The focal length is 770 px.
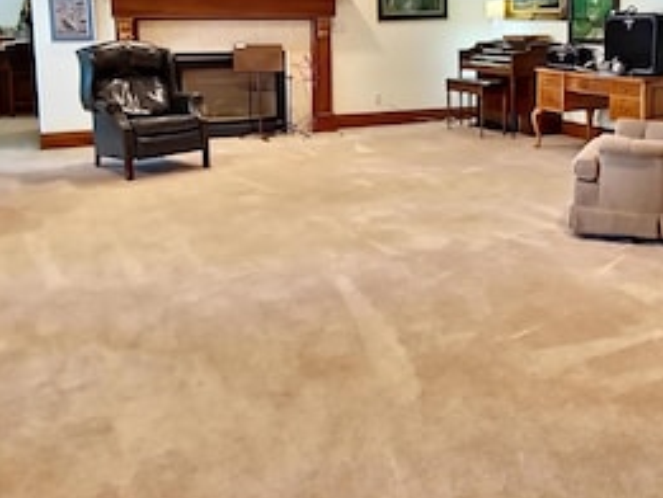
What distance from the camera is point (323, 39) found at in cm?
839

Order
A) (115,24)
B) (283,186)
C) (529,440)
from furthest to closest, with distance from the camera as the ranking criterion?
(115,24) → (283,186) → (529,440)

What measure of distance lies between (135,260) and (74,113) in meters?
4.18

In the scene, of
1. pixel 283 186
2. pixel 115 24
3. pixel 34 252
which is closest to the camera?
pixel 34 252

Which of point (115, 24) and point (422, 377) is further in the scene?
point (115, 24)

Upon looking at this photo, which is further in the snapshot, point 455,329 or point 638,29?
point 638,29

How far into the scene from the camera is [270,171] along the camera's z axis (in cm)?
649

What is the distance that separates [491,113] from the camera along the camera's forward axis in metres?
8.26

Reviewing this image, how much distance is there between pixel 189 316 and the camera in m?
3.48

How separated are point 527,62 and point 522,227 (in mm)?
3755

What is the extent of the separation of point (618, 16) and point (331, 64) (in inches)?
134

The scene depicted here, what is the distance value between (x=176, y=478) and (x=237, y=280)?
1.63m

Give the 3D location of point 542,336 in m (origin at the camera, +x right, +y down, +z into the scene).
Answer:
(0.86, 0.34, 3.08)

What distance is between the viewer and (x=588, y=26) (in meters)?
7.34

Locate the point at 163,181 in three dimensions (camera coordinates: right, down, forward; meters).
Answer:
(-1.28, -0.56, 6.21)

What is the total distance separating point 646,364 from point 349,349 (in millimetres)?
1120

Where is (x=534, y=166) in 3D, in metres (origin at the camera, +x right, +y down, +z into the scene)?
(1.74, -0.71, 6.35)

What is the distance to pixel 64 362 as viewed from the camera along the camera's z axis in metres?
3.12

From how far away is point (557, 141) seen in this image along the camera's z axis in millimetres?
7598

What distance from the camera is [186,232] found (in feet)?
15.6

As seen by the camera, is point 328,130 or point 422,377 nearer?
point 422,377

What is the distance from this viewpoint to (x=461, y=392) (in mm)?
2703

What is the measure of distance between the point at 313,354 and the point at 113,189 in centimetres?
344
